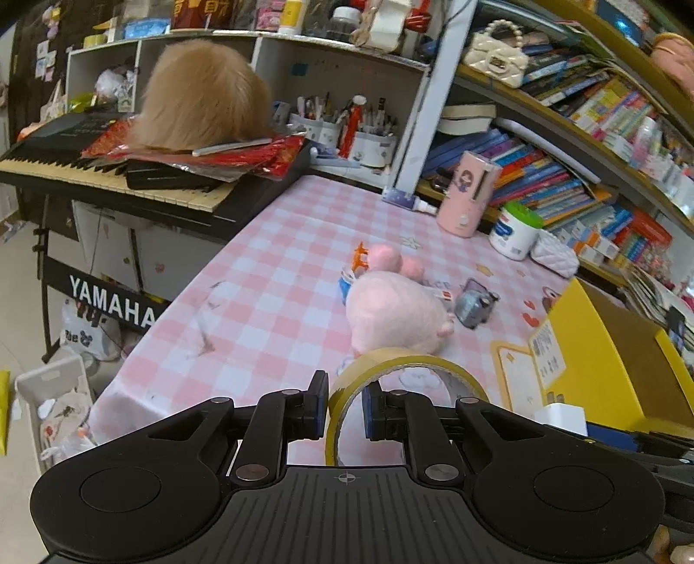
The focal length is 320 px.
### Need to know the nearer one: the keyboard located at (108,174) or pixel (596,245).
The keyboard located at (108,174)

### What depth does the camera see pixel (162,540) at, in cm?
3.6 centimeters

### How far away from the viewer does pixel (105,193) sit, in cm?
42.6 centimeters

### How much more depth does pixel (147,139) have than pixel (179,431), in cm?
35.7 centimeters

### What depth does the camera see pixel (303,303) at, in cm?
34.6 centimeters

